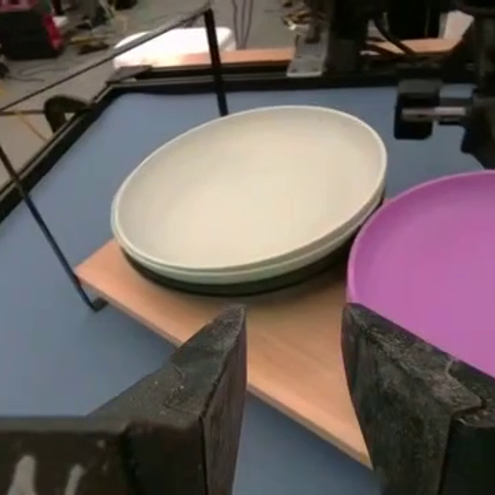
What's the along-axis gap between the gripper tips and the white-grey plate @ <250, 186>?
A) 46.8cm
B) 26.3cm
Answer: B
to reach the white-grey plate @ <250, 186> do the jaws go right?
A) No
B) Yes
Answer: A
